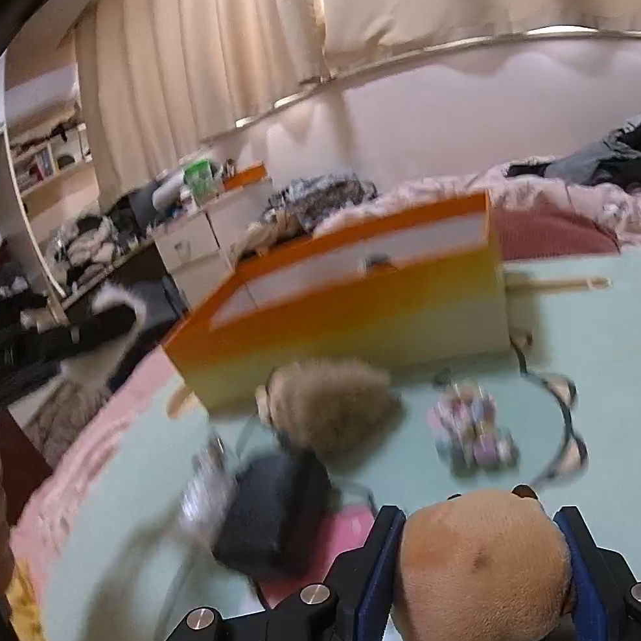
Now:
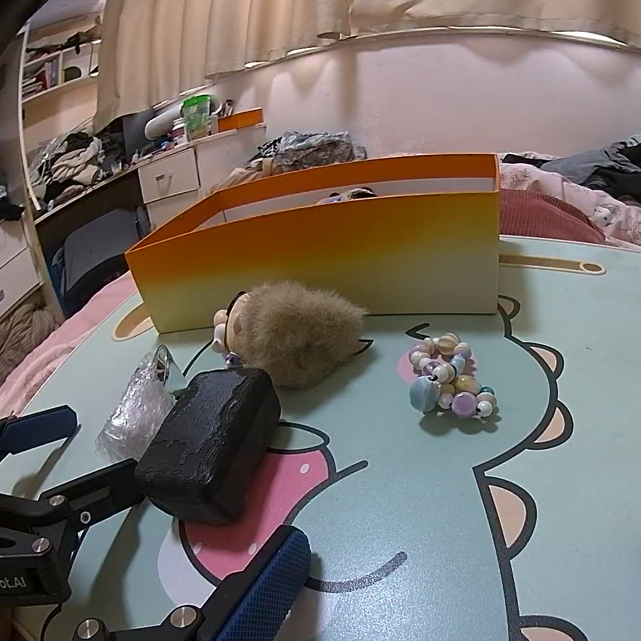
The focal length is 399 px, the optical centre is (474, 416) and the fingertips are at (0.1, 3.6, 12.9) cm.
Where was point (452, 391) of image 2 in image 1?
[474, 438]
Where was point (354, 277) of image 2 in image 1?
[374, 338]
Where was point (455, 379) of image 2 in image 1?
[476, 427]
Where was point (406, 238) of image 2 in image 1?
[415, 301]
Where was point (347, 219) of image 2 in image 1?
[359, 292]
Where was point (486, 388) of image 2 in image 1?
[504, 430]
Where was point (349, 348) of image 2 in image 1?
[379, 408]
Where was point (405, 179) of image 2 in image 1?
[410, 231]
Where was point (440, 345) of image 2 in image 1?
[460, 394]
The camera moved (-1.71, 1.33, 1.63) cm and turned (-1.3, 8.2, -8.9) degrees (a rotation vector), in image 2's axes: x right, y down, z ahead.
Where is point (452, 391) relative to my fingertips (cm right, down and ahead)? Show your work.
Match in image 1: (474, 438)
Lens distortion: small
Without the rotation = (474, 438) rotated by (1.3, -8.2, 8.9) degrees = (414, 424)
Parallax in x = 414 - 452 = -38 px
Pixels from centre = 414 - 474 = -60 px
Depth = (focal length * move right - pixels from centre * move ahead) / parallax = (399 * (-1.71) - (-60) * 1.63) / (-38) = (-682.29 - (-97.8)) / (-38) = -584.49 / (-38) = 15.4 cm
Right of the camera = (x - centre x) * depth / focal length = (452 - 474) * 15.4 / 399 = -0.8 cm
Down from the camera = (y - centre y) * depth / focal length = (391 - 416) * 15.4 / 399 = -1.0 cm
From the fingertips = (right, down, depth) - fingertips = (-0.8, -1.0, 15.4) - (0.1, 3.6, 12.9) = (-0.9, -4.6, 2.5) cm
Between the fingers? no
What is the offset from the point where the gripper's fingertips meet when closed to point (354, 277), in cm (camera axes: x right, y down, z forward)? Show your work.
Match in image 1: (374, 338)
Lens distortion: too large to triangulate
Estimated depth ~ 18.8 cm
Right of the camera ~ -6.1 cm
Down from the camera ~ -7.1 cm
From the fingertips = (right, down, depth) - fingertips = (-6.1, -7.1, 18.8) - (0.1, 3.6, 12.9) = (-6.2, -10.7, 5.9) cm
Between the fingers? no
